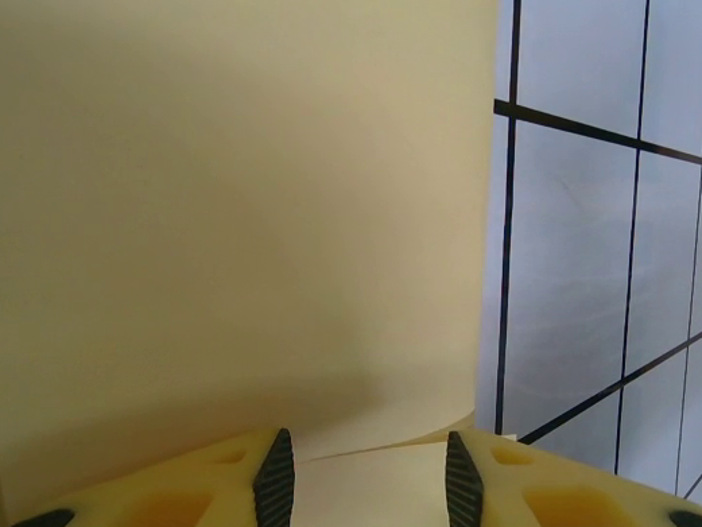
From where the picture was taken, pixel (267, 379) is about 9.7 cm away.
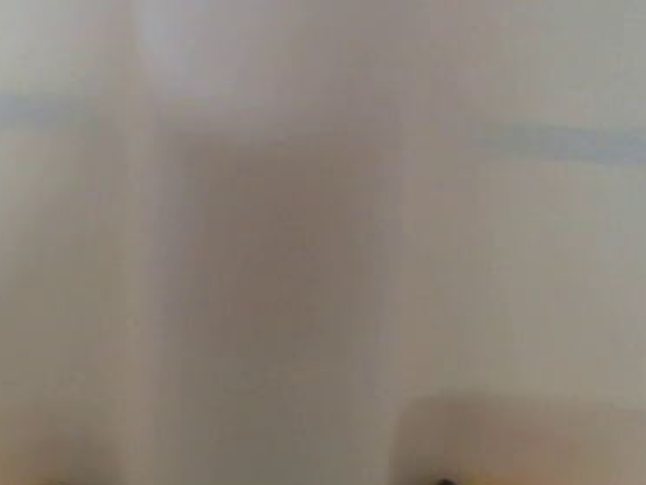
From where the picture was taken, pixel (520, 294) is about 9.0 cm away.
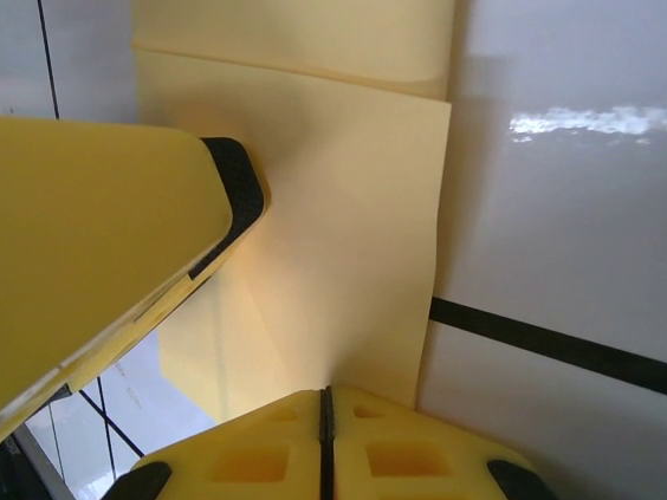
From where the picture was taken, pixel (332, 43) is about 7.7 cm away.
